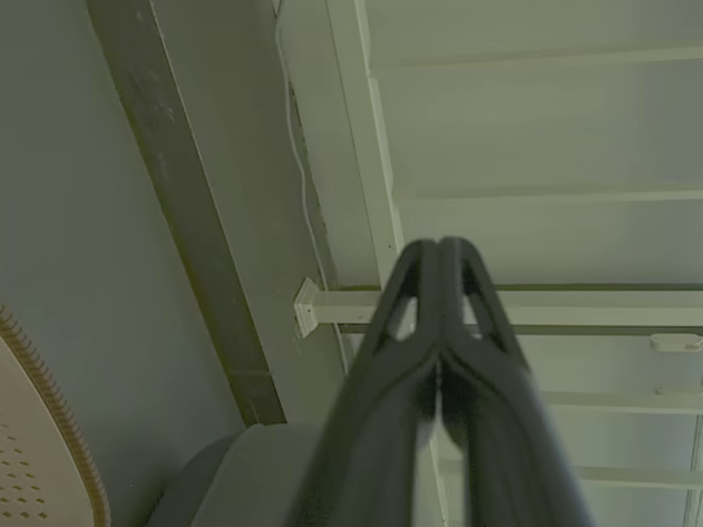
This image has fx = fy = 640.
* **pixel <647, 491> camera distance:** 1112 millimeters
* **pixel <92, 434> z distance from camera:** 682 millimeters
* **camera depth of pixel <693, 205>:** 825 millimeters
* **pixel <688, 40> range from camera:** 702 millimeters
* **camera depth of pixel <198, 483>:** 730 millimeters
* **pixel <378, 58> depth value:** 781 millimeters
